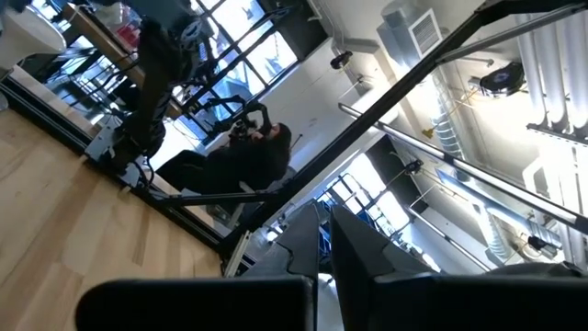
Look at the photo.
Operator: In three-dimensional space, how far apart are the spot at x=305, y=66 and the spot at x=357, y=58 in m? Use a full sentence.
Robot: A straight line from the spot at x=305, y=66 to the spot at x=357, y=58 would be 0.83 m long.
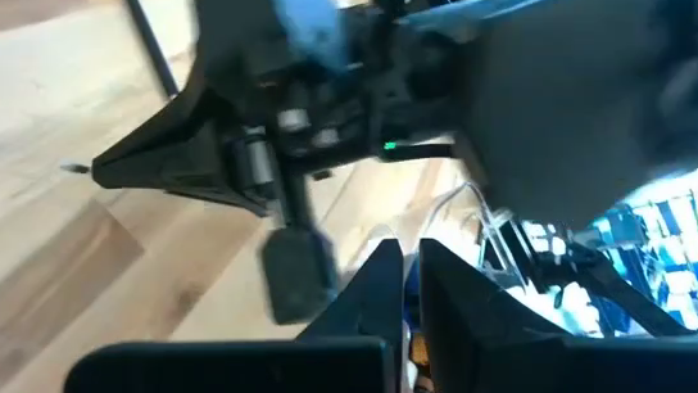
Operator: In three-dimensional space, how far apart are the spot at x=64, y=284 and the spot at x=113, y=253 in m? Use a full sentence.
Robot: A straight line from the spot at x=64, y=284 to the spot at x=113, y=253 would be 0.03 m long.
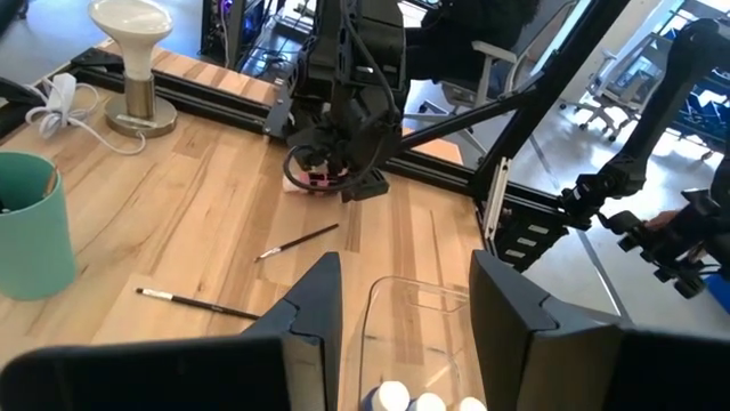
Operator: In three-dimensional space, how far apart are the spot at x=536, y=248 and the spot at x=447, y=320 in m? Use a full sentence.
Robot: A straight line from the spot at x=536, y=248 to the spot at x=447, y=320 would be 0.43 m long.
